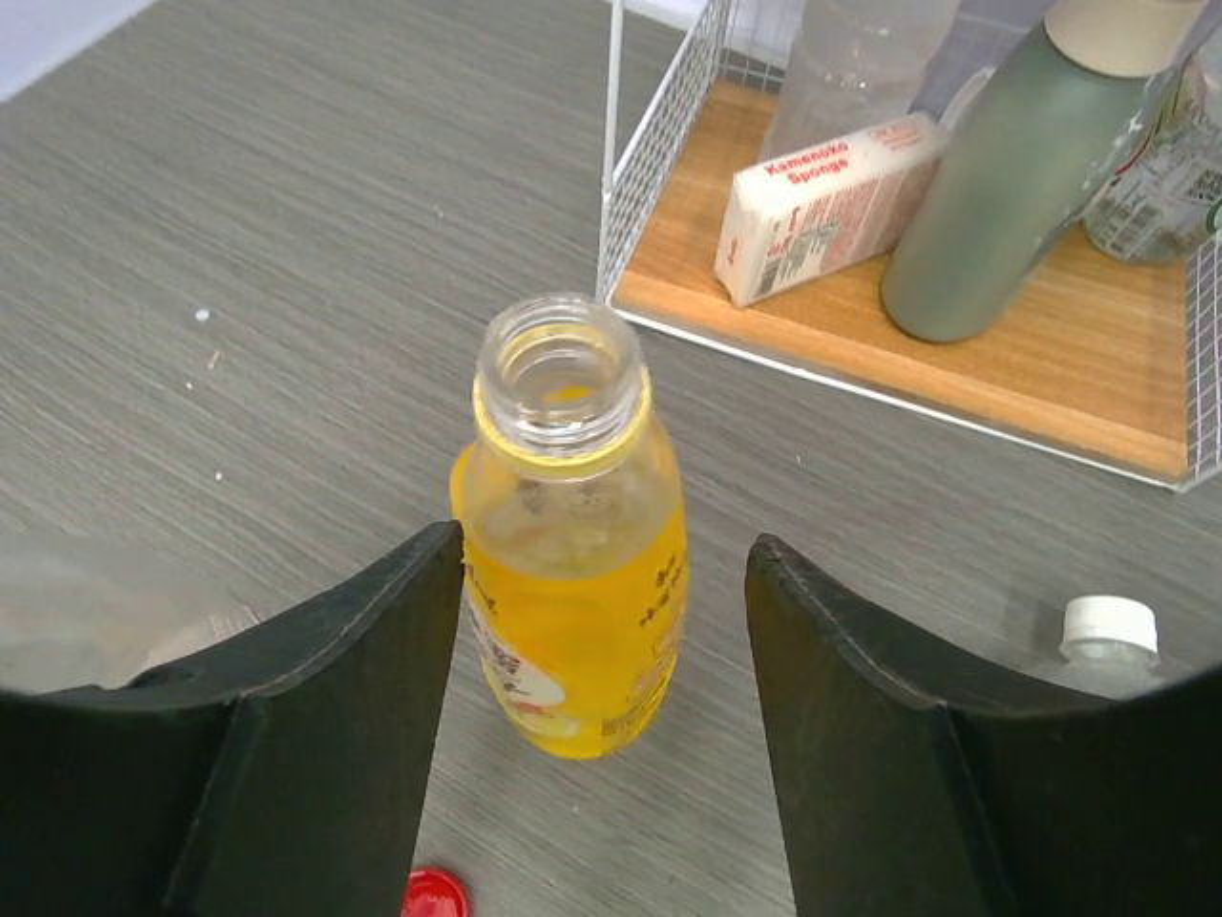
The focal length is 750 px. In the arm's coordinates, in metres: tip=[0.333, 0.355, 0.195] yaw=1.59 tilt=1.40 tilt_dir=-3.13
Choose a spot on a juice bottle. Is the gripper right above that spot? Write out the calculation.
Juice bottle: at (571, 575)
Going straight down, the gripper lands at: (599, 548)
Gap right in the image ≈ -0.005 m
Gap up in the image ≈ -0.003 m
Image right, in the arm's axes = (cos(yaw), sin(yaw)) = (cos(1.59), sin(1.59)) = (-0.019, 1.000)
Image up, in the arm's axes = (-sin(yaw), cos(yaw)) = (-1.000, -0.019)
Move = gap right × image right + gap up × image up = -0.005 × (-0.019, 1.000) + (-0.003) × (-1.000, -0.019) = (0.003, -0.005) m
New position = tip + move = (0.333, 0.355) + (0.003, -0.005) = (0.336, 0.350) m
Length of the move = √(0.003² + (-0.005)²) = 0.006 m
Lined up (within 0.02 m)? 0.006 < 0.02, so yes
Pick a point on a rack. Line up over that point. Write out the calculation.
Rack: at (1068, 392)
Going straight down, the gripper lands at: (599, 548)
Gap right in the image ≈ 0.231 m
Gap up in the image ≈ 0.155 m
Image right, in the arm's axes = (cos(yaw), sin(yaw)) = (cos(1.59), sin(1.59)) = (-0.019, 1.000)
Image up, in the arm's axes = (-sin(yaw), cos(yaw)) = (-1.000, -0.019)
Move = gap right × image right + gap up × image up = 0.231 × (-0.019, 1.000) + 0.155 × (-1.000, -0.019) = (-0.159, 0.228) m
New position = tip + move = (0.333, 0.355) + (-0.159, 0.228) = (0.174, 0.583) m
Length of the move = √((-0.159)² + 0.228²) = 0.278 m
Lined up already (within 0.02 m)? 0.278 ≥ 0.02, so no
